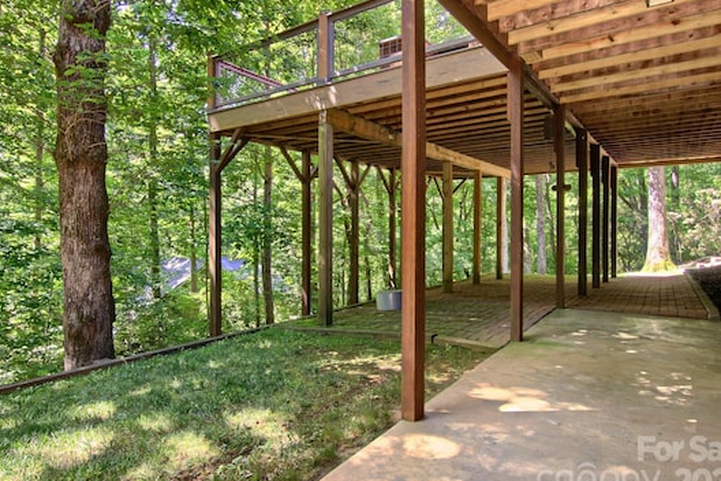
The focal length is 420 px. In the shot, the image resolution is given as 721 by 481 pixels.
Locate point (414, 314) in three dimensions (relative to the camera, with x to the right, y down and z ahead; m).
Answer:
(0.27, 0.38, 2.21)

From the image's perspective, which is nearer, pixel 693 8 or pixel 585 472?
pixel 585 472

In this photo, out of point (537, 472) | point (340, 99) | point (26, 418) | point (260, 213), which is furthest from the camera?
point (260, 213)

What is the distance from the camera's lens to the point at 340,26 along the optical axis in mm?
10954

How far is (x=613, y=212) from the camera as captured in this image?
31.7 feet

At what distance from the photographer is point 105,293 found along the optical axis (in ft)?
15.5

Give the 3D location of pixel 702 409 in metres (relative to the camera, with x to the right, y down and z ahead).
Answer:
(1.78, 0.88, 2.31)

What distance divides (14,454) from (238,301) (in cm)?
948

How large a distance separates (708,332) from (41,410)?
18.6 feet

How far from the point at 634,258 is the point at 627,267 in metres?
0.49

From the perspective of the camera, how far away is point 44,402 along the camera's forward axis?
3128 mm

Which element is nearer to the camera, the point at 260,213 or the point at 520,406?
the point at 520,406

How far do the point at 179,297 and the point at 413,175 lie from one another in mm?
9283

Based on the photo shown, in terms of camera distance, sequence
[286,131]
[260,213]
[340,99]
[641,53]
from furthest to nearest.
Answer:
[260,213]
[286,131]
[340,99]
[641,53]

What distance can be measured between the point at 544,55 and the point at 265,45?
11.9ft

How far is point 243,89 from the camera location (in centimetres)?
834

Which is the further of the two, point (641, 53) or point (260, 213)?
point (260, 213)

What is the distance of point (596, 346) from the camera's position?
3.67m

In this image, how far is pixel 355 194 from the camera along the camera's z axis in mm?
8318

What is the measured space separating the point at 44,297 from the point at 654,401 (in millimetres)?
8565

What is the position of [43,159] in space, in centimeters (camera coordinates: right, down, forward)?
(-619, -159, 783)

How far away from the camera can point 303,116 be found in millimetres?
5534

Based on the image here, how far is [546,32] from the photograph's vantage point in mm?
3309
